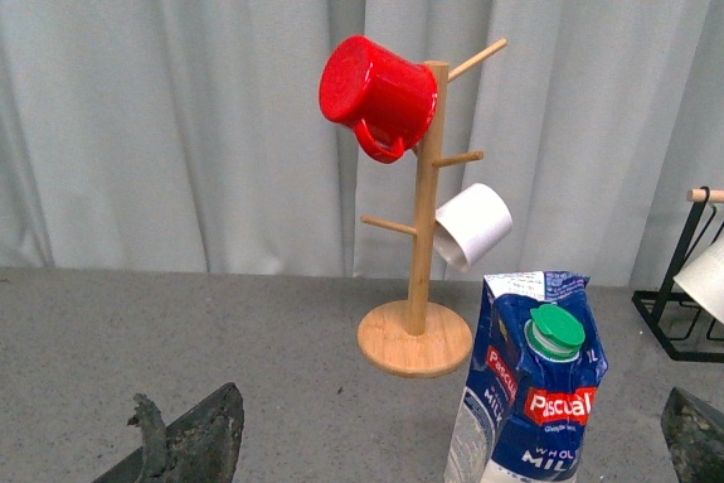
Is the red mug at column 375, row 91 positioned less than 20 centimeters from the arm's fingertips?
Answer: no
